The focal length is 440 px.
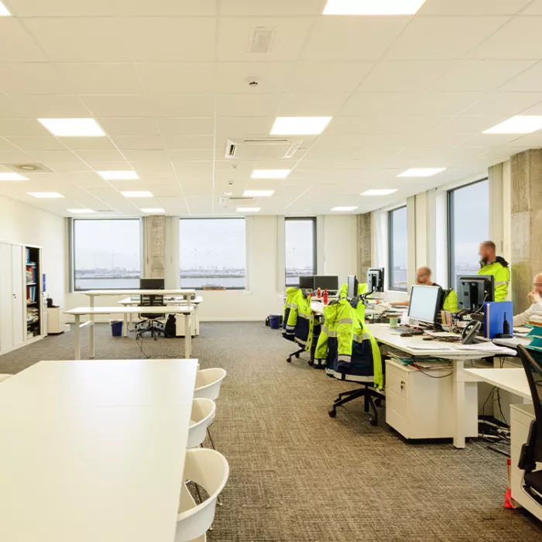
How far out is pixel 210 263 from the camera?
42.4 ft

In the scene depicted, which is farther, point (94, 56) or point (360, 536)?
point (94, 56)

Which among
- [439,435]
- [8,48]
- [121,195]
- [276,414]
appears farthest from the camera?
[121,195]

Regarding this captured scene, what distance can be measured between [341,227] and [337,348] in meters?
9.26

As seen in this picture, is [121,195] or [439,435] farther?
[121,195]

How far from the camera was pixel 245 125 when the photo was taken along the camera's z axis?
16.0 feet

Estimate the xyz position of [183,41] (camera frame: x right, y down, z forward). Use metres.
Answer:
(-0.61, -1.61, 3.07)

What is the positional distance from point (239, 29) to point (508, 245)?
5.58m

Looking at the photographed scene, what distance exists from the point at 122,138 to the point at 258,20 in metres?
2.86

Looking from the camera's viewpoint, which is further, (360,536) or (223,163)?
(223,163)

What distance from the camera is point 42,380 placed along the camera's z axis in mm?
2863

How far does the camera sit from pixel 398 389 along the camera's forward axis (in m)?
3.89

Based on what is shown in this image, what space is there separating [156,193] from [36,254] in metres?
3.43

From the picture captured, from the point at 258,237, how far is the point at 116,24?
9.90m

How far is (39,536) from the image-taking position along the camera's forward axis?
3.76 ft

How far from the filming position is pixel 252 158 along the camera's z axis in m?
6.24

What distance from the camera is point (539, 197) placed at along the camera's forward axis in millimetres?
5883

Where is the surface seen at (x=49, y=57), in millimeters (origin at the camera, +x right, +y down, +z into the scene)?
(-1641, -1583, 3262)

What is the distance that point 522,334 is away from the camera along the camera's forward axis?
171 inches

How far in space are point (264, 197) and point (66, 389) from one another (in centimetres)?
738

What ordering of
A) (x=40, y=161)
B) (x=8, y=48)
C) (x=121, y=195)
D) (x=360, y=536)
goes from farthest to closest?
(x=121, y=195)
(x=40, y=161)
(x=8, y=48)
(x=360, y=536)

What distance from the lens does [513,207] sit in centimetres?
623

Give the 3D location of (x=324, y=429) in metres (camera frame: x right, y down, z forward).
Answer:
(0.49, 1.47, 4.09)
